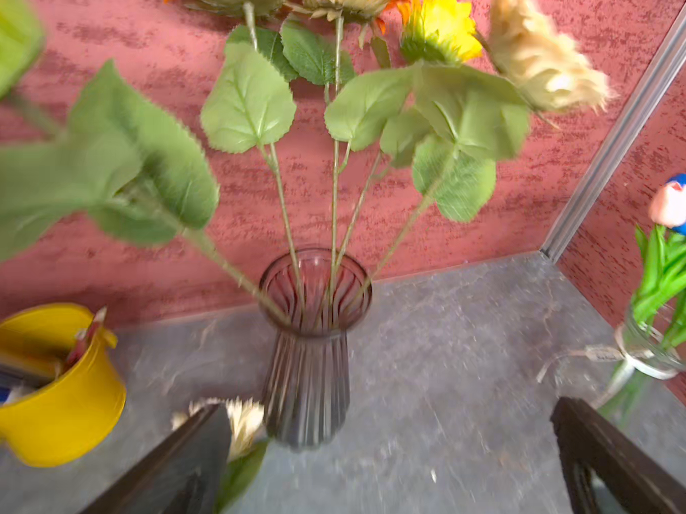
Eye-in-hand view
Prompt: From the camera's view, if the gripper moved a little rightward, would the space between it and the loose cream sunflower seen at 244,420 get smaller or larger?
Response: larger

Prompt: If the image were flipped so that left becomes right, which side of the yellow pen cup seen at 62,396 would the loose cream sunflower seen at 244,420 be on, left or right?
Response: left

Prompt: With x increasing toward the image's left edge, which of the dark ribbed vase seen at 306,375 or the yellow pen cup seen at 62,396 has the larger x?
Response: the yellow pen cup

